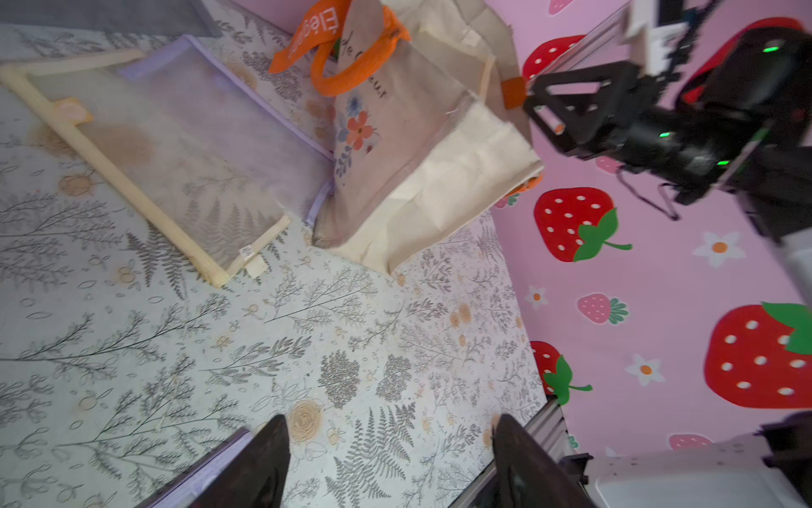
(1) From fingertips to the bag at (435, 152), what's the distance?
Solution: About 0.24 m.
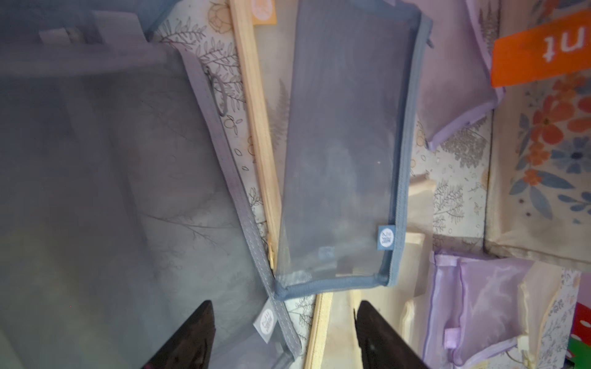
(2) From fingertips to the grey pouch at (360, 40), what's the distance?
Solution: About 0.20 m.
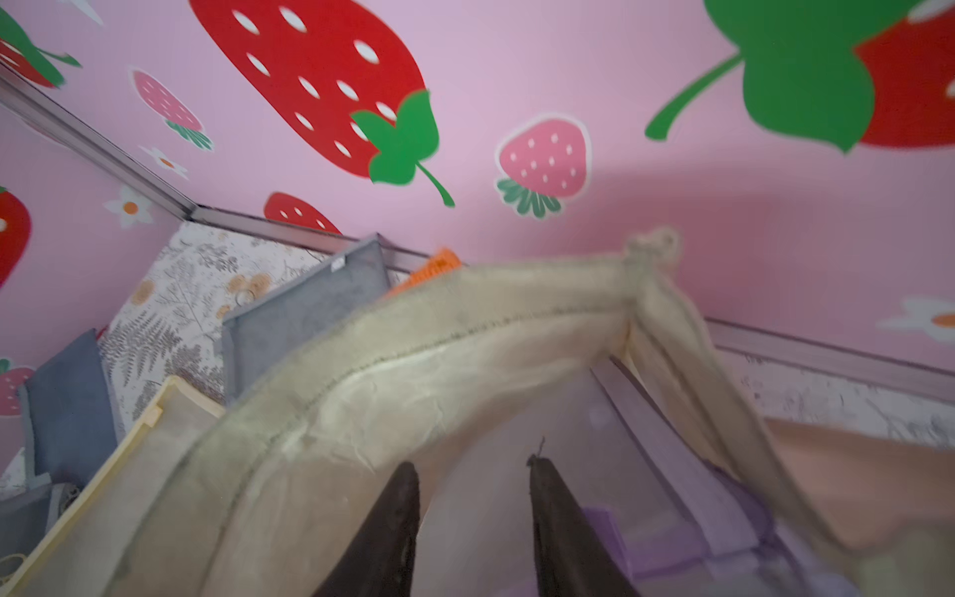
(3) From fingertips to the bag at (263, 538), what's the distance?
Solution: About 0.11 m.
